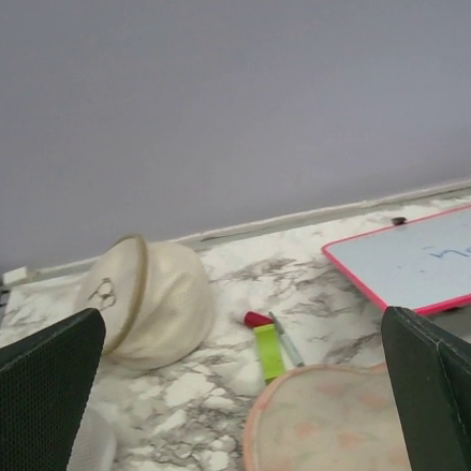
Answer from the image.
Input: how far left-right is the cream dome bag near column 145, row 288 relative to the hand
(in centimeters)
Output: From here, 12.4 centimeters to the left.
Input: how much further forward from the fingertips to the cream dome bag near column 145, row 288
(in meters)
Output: The cream dome bag near column 145, row 288: 0.227 meters.
